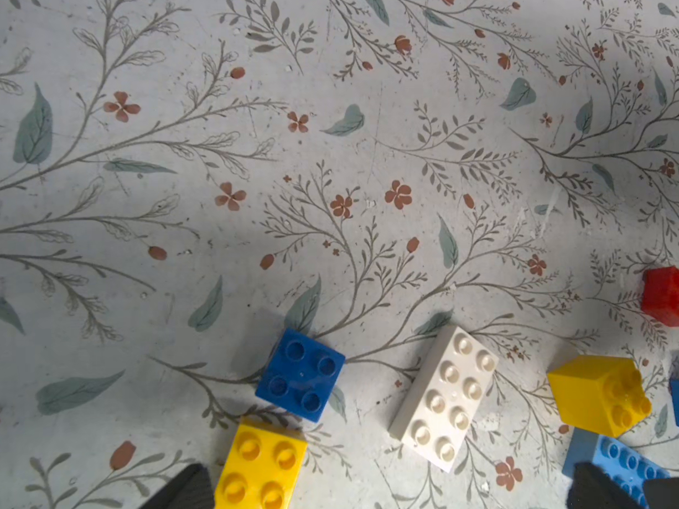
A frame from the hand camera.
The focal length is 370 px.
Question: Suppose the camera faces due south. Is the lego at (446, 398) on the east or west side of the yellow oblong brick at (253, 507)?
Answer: West.

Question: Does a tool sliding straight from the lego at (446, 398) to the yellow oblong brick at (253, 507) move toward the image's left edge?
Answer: Yes.

